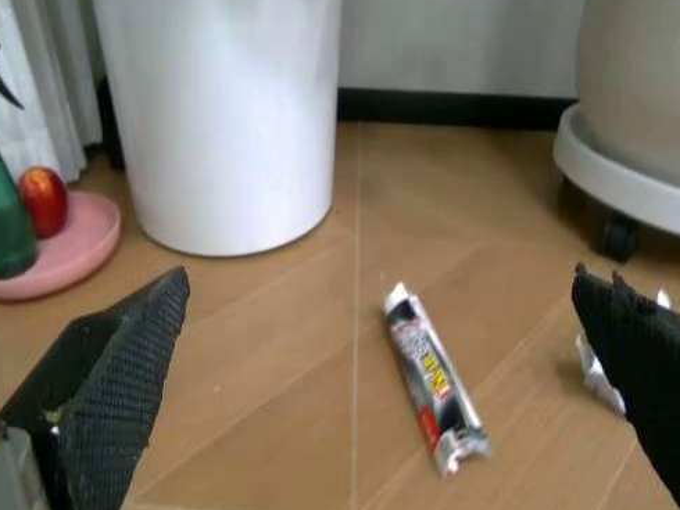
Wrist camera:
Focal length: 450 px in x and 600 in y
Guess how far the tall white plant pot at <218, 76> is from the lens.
roughly 0.563 m
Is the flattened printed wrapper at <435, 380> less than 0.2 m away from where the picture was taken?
no
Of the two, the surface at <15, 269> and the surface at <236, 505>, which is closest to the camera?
the surface at <236, 505>
